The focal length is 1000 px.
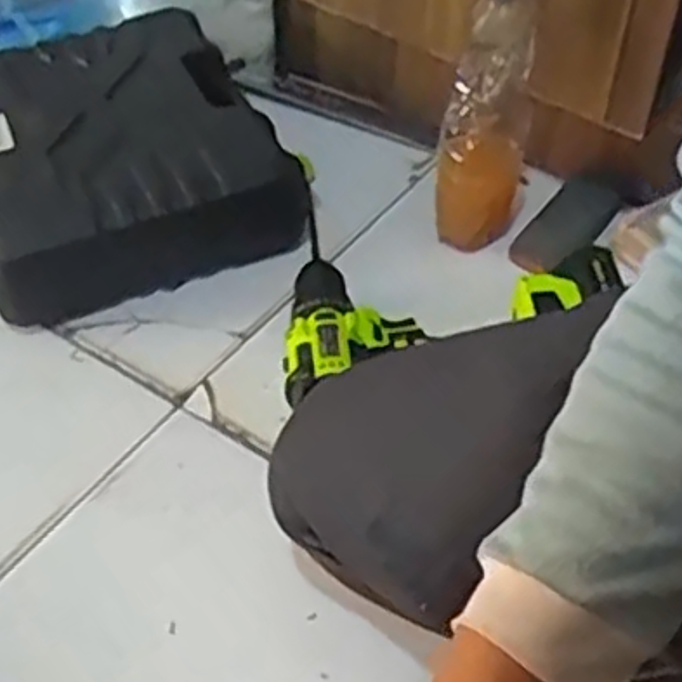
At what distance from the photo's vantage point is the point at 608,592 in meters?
0.387

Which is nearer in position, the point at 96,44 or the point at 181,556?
the point at 181,556

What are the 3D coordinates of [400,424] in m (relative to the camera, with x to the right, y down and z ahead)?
(0.031, 0.044, 0.527)

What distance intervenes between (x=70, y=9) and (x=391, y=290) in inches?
17.38

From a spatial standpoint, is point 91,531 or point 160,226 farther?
point 160,226

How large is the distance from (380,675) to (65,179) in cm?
44.1

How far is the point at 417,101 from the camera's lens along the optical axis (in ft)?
3.044

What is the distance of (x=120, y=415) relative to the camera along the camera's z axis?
713mm

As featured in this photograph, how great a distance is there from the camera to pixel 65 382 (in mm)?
735

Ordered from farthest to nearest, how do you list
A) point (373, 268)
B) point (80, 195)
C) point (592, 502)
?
point (373, 268) → point (80, 195) → point (592, 502)

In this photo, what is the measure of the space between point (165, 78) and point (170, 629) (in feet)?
1.564

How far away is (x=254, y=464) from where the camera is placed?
2.240ft

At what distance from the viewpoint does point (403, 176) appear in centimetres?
90.6

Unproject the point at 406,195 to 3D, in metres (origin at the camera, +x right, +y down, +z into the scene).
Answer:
(0.056, -0.125, 0.889)

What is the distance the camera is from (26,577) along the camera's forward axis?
62.8cm

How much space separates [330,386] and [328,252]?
292mm

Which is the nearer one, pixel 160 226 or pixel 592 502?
pixel 592 502

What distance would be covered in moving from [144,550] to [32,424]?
0.142 m

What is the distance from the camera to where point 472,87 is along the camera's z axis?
74.4cm

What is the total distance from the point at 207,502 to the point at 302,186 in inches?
11.15

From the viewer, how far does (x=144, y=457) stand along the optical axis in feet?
2.273

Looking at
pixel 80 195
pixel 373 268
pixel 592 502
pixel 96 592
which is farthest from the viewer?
pixel 373 268

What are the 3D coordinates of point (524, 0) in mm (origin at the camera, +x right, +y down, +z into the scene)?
(126, -234, 726)
